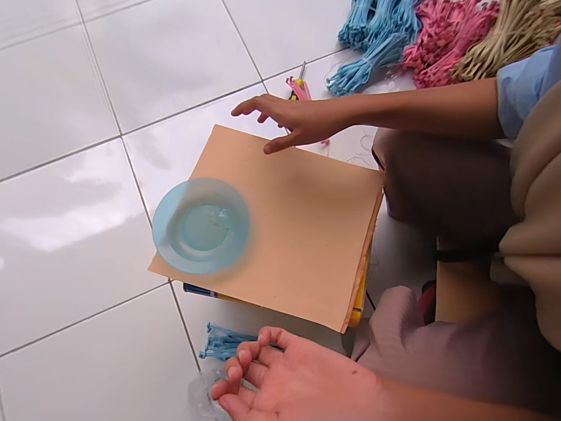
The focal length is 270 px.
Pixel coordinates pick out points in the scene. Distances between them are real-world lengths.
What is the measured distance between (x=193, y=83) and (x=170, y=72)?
0.363 ft

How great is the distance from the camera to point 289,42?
1.226 meters

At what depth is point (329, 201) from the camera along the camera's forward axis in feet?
1.301

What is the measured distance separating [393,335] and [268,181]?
247mm

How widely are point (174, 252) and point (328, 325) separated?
0.747 ft

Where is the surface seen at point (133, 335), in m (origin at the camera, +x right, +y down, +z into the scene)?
(-0.352, 0.297, 0.641)

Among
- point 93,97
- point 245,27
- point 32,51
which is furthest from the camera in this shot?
point 245,27

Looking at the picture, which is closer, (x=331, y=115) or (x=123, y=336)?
(x=331, y=115)

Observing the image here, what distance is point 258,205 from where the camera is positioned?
39.1cm

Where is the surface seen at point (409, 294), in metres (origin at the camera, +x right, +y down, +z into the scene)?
(0.161, 0.105, 0.334)

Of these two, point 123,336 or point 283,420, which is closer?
point 283,420

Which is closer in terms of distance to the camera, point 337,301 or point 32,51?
point 337,301

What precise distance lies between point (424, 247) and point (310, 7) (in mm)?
1023

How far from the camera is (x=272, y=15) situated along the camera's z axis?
106.4cm

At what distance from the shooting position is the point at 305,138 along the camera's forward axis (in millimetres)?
325

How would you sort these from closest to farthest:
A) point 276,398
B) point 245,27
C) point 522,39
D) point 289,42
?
point 276,398, point 522,39, point 245,27, point 289,42

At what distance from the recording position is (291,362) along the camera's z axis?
22.6cm

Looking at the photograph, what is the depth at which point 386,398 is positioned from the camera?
184 millimetres

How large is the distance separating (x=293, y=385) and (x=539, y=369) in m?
0.271

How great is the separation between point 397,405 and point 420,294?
0.469m

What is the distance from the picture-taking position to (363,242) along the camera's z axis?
0.384 meters

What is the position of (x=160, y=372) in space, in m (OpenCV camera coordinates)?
(-0.282, 0.380, 0.631)

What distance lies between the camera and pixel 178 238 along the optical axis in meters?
0.371
